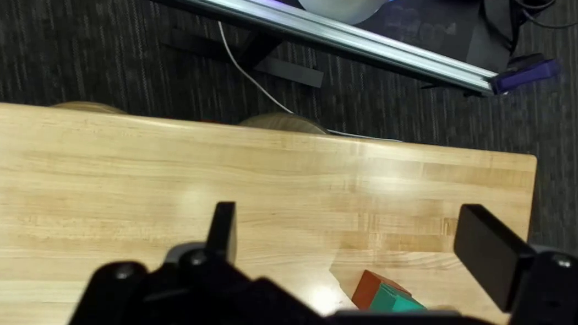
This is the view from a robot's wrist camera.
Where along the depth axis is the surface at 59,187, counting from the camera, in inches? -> 19 inches
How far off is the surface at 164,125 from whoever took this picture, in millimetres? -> 509 millimetres
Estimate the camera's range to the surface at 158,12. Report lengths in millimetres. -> 1458 millimetres
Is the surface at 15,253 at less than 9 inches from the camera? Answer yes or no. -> no
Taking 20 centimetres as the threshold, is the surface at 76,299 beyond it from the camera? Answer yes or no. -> yes
